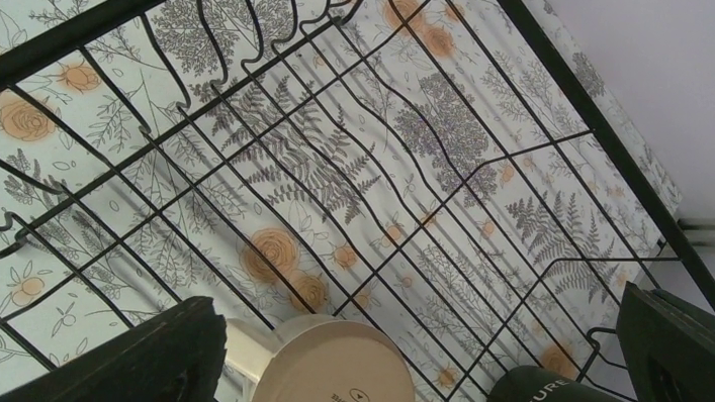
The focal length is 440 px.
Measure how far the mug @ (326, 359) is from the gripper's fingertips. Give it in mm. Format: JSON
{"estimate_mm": 163}
